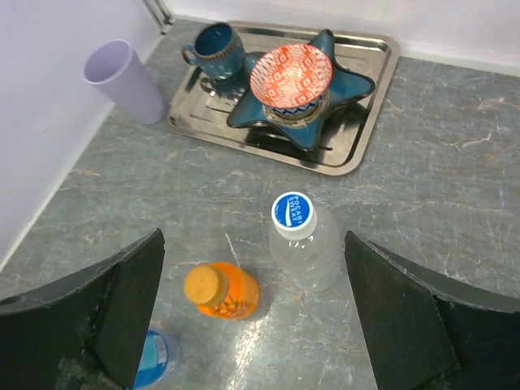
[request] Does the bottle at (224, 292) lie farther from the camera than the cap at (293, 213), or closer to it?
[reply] farther
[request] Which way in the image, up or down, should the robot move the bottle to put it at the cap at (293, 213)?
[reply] up
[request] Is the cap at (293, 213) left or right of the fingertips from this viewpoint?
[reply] right
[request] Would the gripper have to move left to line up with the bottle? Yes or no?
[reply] yes
